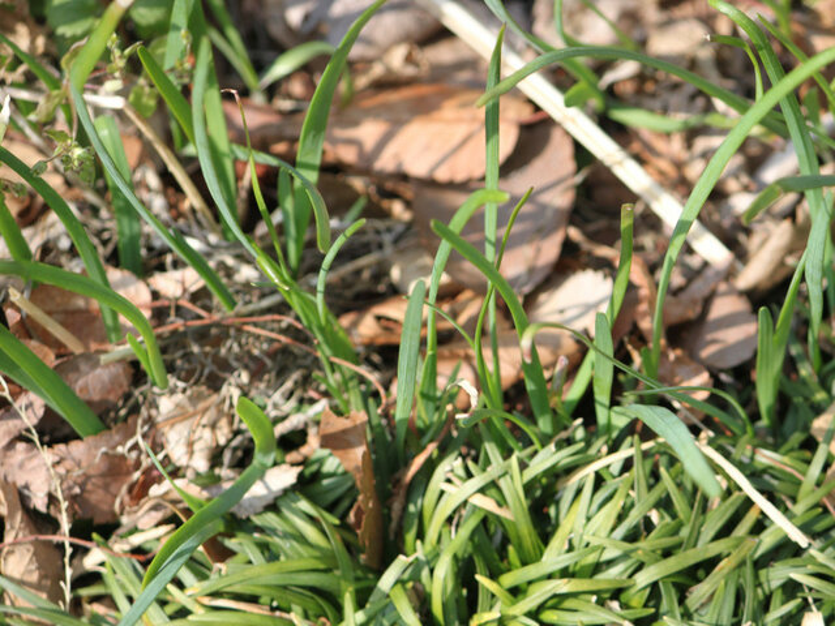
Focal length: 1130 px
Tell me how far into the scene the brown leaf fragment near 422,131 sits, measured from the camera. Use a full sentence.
The camera depth at the brown leaf fragment near 422,131 is 0.355 meters.
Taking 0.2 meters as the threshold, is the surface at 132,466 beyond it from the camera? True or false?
true
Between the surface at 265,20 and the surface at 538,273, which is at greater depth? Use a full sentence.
Of the surface at 265,20 and the surface at 538,273, the more distant from the viewpoint is the surface at 265,20.
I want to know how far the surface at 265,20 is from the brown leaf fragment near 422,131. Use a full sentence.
The vector from the surface at 265,20 to the brown leaf fragment near 422,131 has a length of 0.082 meters.
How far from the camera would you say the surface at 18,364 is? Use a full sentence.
From where the picture was taken, the surface at 18,364 is about 0.276 meters away.
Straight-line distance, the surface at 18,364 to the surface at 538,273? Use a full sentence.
Measured point to point, the surface at 18,364 and the surface at 538,273 are 0.148 meters apart.
